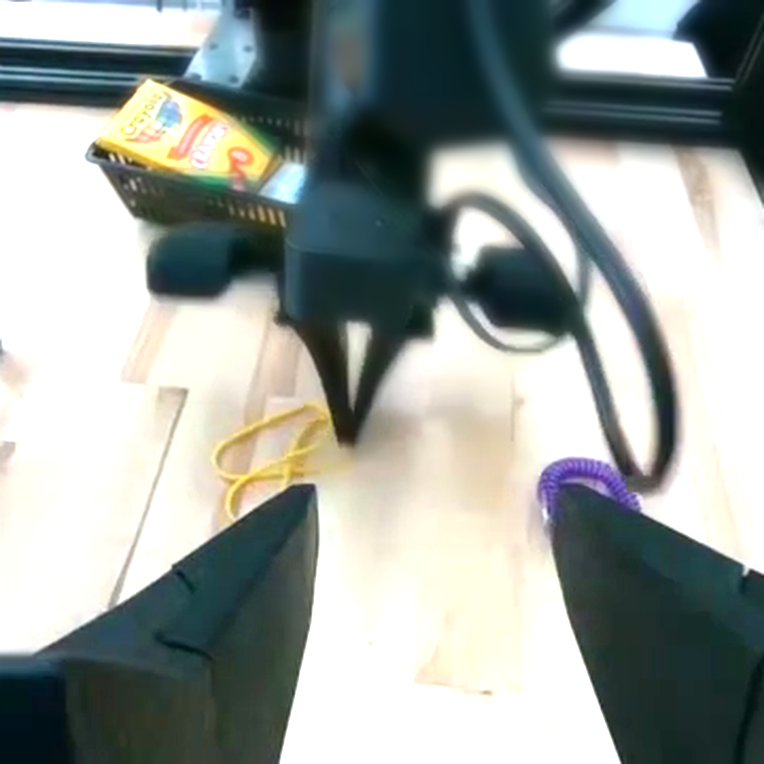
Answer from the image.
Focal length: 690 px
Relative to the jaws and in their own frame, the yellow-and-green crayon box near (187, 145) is 132 millimetres to the left, 52 millimetres up and 365 millimetres forward.
